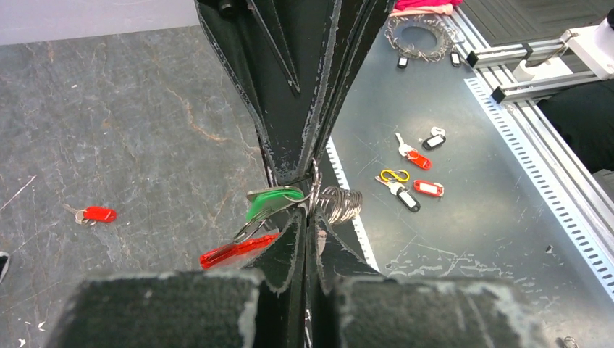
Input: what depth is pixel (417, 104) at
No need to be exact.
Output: 64 cm
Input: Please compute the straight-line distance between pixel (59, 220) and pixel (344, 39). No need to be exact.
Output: 56 cm
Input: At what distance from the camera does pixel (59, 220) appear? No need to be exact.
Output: 47 cm
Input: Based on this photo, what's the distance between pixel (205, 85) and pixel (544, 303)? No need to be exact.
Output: 70 cm
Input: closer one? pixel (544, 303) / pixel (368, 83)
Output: pixel (544, 303)
